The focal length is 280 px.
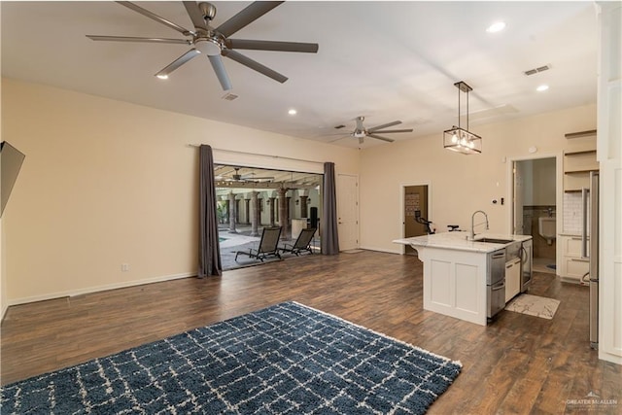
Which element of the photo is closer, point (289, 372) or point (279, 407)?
point (279, 407)

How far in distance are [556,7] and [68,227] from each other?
6.68 meters

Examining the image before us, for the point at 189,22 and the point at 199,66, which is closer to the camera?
the point at 189,22

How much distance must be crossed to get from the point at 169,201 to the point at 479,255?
205 inches

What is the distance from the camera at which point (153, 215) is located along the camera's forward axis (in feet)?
16.9

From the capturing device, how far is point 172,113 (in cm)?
537

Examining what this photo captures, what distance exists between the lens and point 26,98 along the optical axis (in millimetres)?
4047

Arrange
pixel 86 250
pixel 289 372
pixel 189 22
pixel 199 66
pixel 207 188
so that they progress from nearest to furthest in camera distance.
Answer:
pixel 289 372 → pixel 189 22 → pixel 199 66 → pixel 86 250 → pixel 207 188

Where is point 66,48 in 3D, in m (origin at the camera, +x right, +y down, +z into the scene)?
(-2.79, -1.82, 3.16)

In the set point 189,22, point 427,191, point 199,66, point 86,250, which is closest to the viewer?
point 189,22

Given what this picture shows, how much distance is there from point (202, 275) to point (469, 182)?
6.33m

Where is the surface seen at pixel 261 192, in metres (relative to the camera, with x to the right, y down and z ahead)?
(-2.30, -0.68, 12.97)

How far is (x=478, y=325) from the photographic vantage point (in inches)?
128

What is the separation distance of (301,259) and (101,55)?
5.51m

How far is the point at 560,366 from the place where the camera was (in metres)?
2.39

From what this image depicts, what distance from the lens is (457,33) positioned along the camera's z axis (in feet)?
9.45

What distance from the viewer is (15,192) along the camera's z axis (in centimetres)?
399

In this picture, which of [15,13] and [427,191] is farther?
[427,191]

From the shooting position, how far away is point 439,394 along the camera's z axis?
2.04 metres

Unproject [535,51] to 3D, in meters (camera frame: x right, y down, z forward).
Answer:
(2.63, -1.83, 3.23)

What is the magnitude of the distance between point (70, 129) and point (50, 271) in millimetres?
2220

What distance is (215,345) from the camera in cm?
276

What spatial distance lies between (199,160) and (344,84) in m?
3.29
